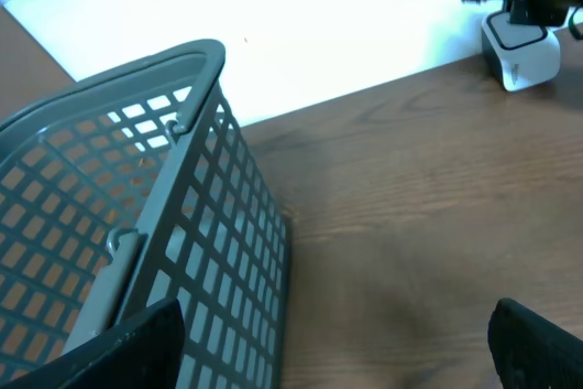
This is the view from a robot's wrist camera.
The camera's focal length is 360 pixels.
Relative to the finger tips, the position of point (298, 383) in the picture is lower.
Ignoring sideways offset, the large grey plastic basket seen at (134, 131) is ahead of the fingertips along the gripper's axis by 0.340 metres.
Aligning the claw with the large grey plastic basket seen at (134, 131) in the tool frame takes 0.242 metres to the left and 0.052 metres down.
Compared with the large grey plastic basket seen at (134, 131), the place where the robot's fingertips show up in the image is lower.
